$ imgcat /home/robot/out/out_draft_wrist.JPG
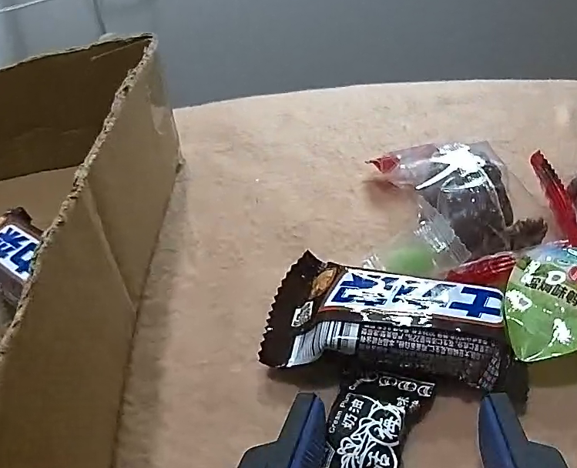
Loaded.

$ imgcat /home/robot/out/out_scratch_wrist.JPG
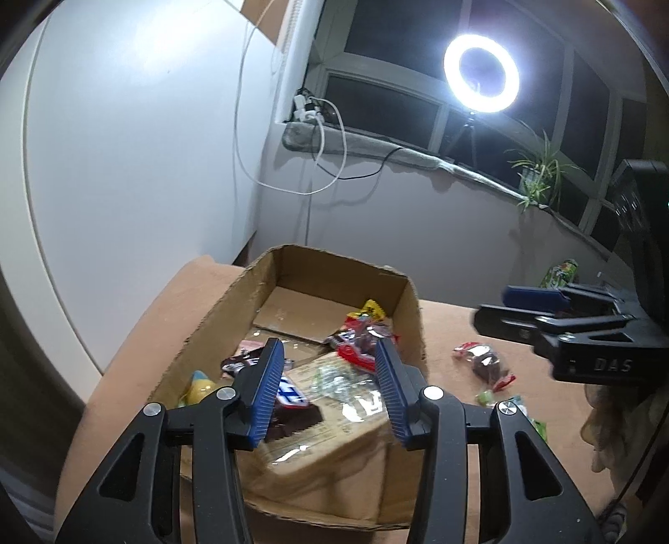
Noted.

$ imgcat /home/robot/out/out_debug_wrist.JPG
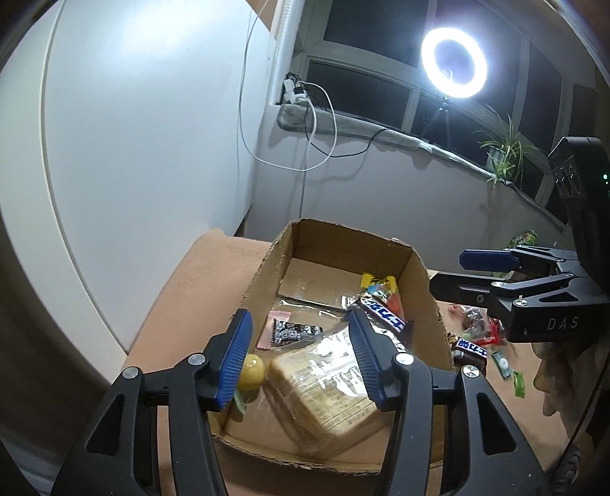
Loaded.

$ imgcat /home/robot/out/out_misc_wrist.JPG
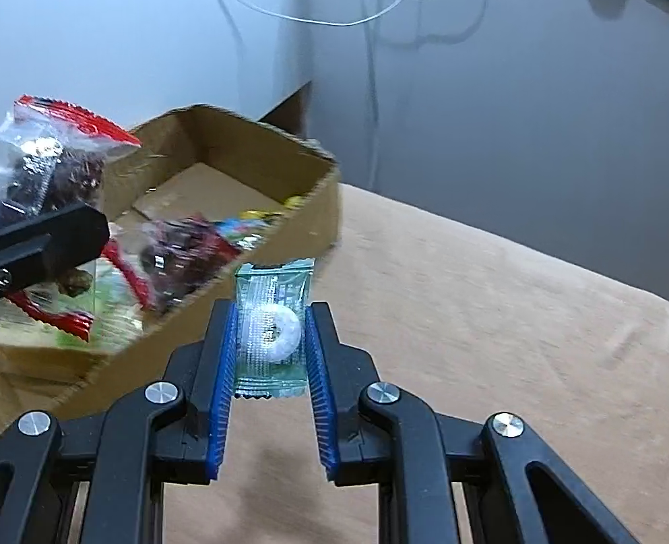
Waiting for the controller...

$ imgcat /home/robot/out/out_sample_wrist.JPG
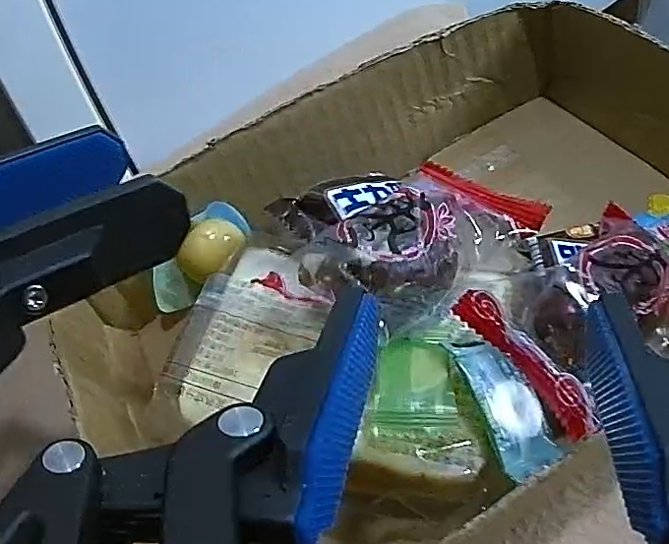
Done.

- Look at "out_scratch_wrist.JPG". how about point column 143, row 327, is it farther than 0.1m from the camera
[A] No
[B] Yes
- B
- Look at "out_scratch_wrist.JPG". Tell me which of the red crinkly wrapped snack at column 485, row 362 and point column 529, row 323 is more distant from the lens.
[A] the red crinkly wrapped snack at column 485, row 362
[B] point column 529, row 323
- A
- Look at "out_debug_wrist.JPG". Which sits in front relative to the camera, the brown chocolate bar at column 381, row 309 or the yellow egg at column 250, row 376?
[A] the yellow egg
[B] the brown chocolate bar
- A
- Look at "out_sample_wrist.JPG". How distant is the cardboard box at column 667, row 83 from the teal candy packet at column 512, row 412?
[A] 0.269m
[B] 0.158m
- B
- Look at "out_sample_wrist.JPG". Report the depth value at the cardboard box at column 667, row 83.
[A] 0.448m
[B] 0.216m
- B
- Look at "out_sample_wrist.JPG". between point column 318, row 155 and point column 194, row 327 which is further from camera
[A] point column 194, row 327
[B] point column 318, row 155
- B
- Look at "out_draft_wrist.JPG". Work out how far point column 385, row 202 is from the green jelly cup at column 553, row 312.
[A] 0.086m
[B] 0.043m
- A
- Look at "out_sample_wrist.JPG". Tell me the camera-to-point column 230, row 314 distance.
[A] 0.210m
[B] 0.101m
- A
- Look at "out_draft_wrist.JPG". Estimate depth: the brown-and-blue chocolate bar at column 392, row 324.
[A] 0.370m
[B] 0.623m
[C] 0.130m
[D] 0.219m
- C
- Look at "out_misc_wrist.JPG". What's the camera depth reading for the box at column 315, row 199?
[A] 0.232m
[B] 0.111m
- A
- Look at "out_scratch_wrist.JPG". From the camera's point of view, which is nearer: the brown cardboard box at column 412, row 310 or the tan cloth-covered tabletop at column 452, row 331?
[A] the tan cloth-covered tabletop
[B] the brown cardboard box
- B
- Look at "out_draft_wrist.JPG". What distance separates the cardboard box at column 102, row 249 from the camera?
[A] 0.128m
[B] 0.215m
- A
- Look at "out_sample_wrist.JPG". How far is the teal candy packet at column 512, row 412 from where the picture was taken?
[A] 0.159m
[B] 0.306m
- A
